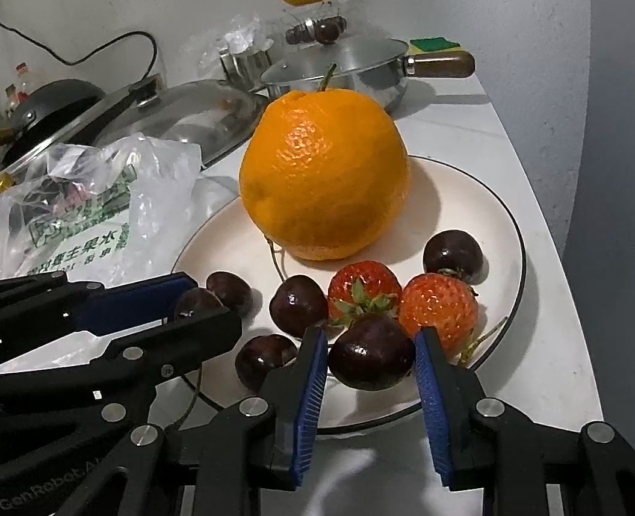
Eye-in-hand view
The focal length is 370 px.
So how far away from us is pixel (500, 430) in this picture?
Somewhere near 6.6 centimetres.
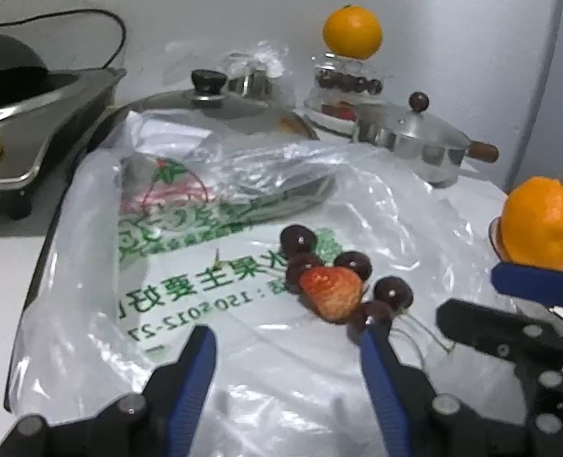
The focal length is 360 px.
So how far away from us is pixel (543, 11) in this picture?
Somewhere near 60.3 centimetres.
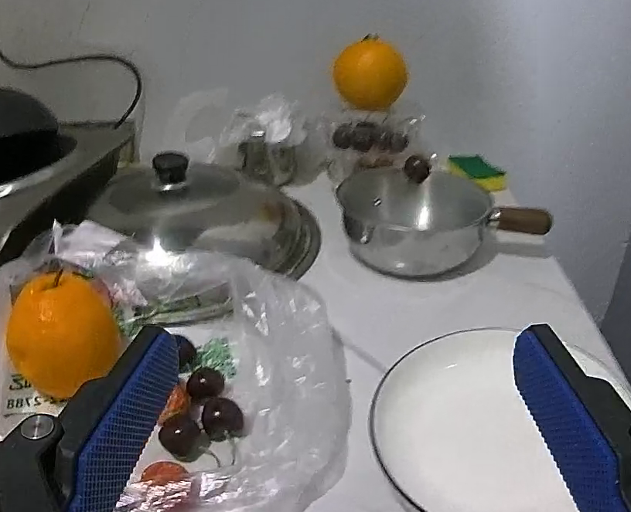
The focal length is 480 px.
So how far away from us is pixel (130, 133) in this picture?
Somewhere near 68.2 centimetres.
